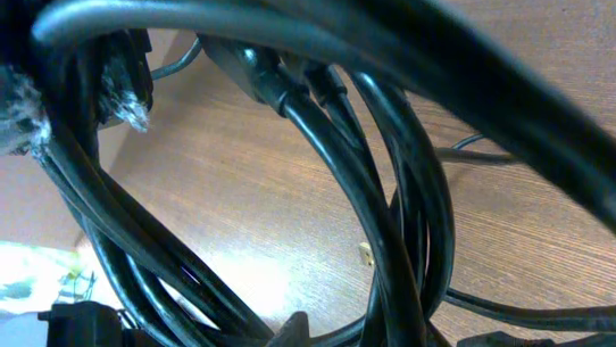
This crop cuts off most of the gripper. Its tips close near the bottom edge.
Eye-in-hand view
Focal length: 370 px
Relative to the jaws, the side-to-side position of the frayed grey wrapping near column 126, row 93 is 4.5 cm to the left.
